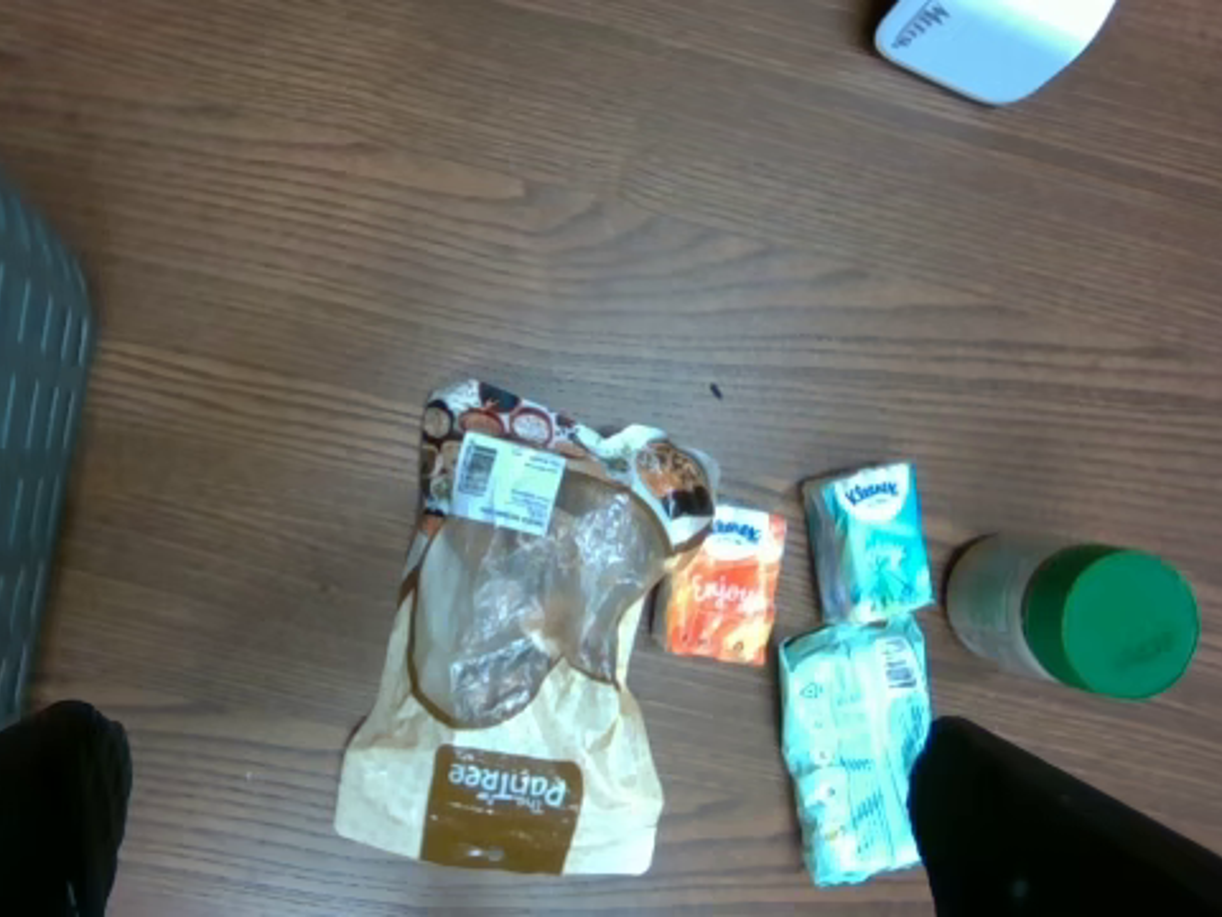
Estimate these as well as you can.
Prompt: Would pushing the green lid at (1111, 610) to the right, as seen from the camera, move it toward the white printed label at (505, 475)?
Response: no

Prompt: Suppose the white printed label at (505, 475) was accidentally set down in the green lid at (1111, 610)'s spot. To return it, should it go left or right in this view?
Response: left

